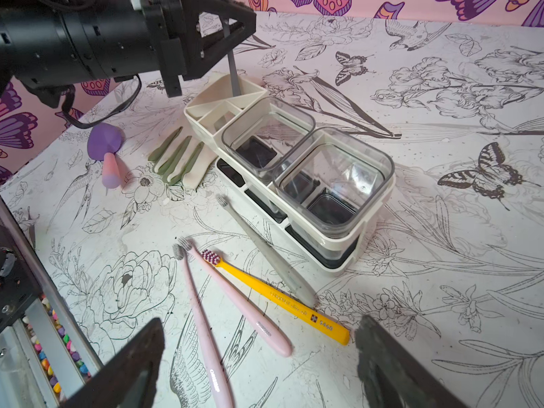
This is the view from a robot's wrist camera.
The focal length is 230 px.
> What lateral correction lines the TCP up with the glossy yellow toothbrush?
right by 19 millimeters
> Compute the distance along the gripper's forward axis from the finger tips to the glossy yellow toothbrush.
114 millimeters
